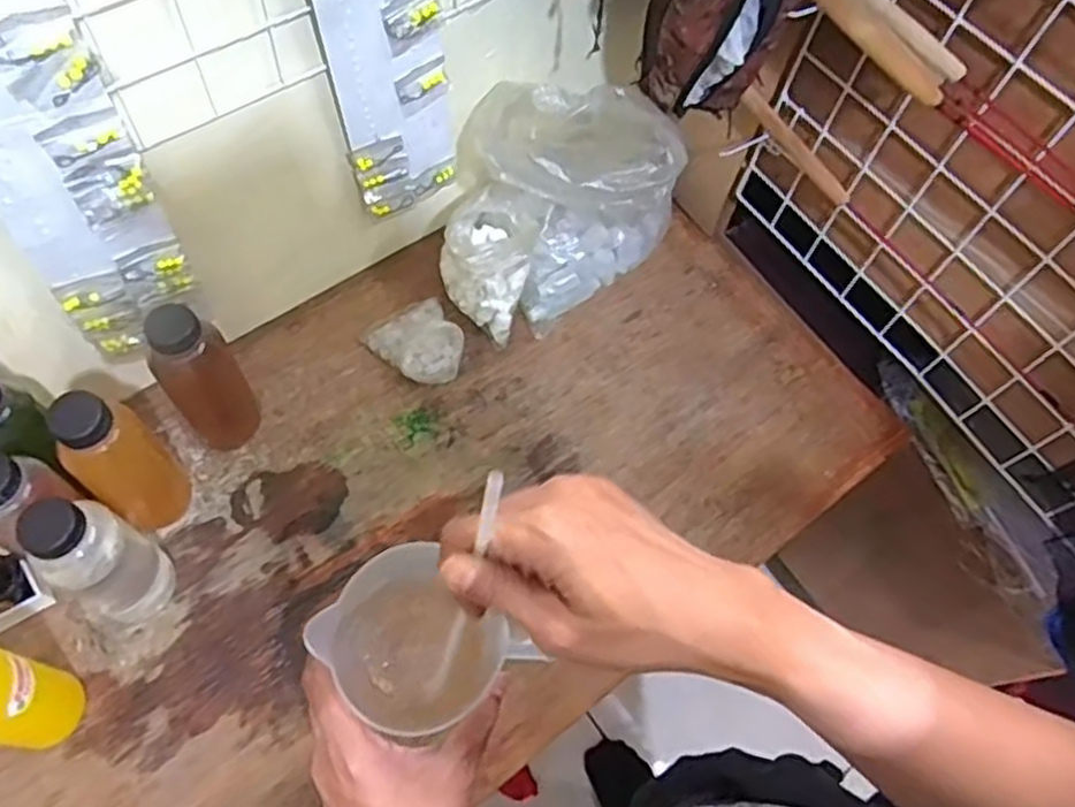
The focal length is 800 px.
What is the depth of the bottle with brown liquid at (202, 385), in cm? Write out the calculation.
Edge pixels: (158, 306), (243, 445)
Actual size ≈ 14.4 cm
Apparent size = √((243 - 158)² + (445 - 306)²) = 163 px
Depth = focal length × actual size / apparent size = 800 × 14.4 / 163 = 70.7 cm
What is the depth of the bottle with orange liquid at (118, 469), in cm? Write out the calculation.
Edge pixels: (58, 397), (180, 520)
Actual size ≈ 14.2 cm
Apparent size = √((180 - 58)² + (520 - 397)²) = 173 px
Depth = focal length × actual size / apparent size = 800 × 14.2 / 173 = 65.7 cm
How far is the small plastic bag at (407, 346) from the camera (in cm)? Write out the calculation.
Edge pixels: (394, 315), (449, 382)
Actual size ≈ 9.0 cm
Apparent size = √((449 - 394)² + (382 - 315)²) = 87 px
Depth = focal length × actual size / apparent size = 800 × 9.0 / 87 = 82.8 cm
